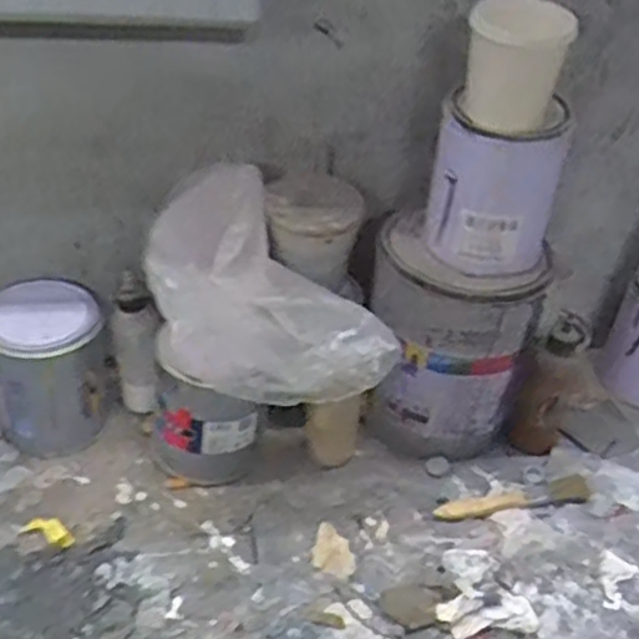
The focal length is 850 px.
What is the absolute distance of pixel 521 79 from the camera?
61.0cm

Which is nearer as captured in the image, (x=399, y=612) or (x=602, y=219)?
(x=399, y=612)

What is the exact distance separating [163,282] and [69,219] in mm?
132

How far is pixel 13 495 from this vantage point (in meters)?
0.765

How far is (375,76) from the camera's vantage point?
0.765 metres

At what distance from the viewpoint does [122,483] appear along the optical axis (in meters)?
0.787

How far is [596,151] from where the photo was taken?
2.828 ft

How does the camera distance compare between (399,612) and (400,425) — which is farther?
(400,425)

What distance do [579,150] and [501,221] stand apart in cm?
21.1

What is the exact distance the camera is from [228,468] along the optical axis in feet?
2.606

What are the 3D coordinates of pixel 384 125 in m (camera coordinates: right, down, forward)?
(0.059, -0.178, 0.794)

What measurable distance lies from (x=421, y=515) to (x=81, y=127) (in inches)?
18.31

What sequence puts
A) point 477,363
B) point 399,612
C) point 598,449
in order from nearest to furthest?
point 399,612, point 477,363, point 598,449

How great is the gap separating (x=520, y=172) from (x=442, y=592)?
351 millimetres

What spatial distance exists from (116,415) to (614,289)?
567mm

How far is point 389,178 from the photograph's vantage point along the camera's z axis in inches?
32.20

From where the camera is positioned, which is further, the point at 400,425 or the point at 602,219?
the point at 602,219

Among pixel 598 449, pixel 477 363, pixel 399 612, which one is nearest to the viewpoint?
pixel 399 612

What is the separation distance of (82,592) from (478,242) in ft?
1.454

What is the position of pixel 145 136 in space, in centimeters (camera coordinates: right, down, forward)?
(-15.7, -16.4, 77.5)

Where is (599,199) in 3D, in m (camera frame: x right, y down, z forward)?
(0.293, -0.124, 0.902)

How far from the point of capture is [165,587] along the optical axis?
0.700m

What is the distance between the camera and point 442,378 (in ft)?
2.573
